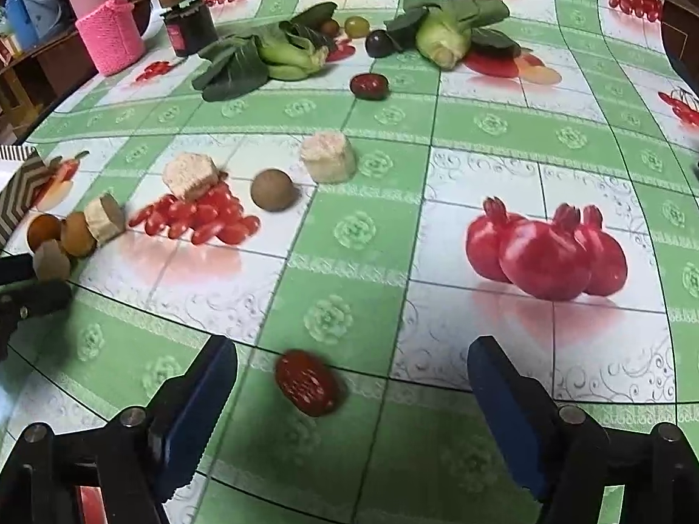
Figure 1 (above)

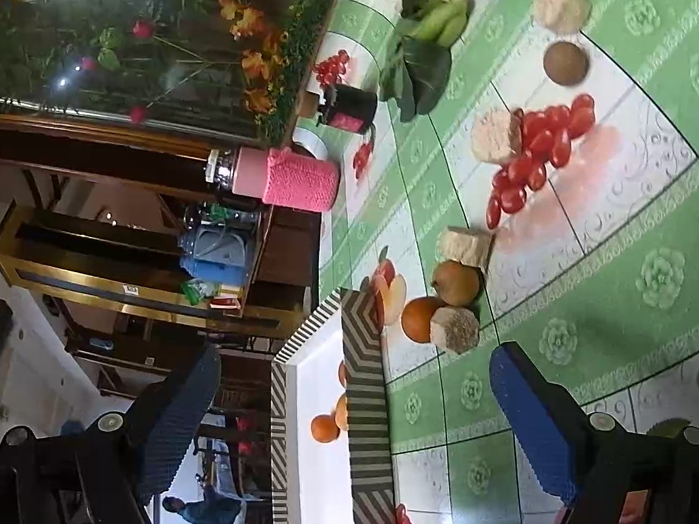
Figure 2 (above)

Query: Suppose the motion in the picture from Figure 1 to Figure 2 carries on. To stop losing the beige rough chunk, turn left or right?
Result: Right
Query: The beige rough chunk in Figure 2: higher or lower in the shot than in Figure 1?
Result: Lower
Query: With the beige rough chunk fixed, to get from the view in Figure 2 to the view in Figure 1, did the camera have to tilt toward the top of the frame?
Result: No
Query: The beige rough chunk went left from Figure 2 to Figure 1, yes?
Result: Yes
